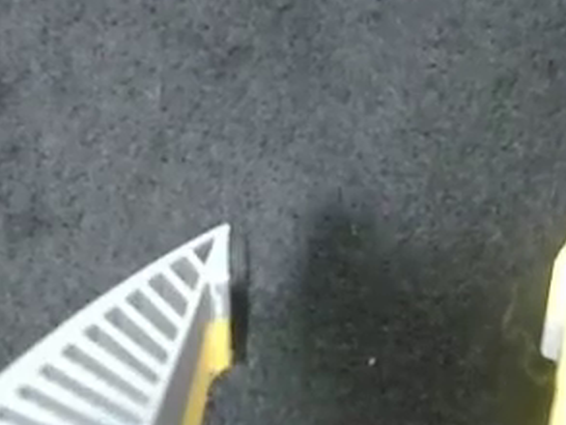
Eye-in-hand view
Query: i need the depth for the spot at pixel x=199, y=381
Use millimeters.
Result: That's 114 mm.
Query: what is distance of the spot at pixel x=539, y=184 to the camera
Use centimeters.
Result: Somewhere near 13.8 cm.
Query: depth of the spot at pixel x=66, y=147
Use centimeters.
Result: Estimated at 14.6 cm.
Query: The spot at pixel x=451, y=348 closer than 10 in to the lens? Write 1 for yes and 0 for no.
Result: 1
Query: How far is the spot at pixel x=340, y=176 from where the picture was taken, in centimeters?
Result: 14.2 cm from the camera.
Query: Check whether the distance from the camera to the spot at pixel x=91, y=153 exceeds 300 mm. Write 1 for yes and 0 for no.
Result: 0
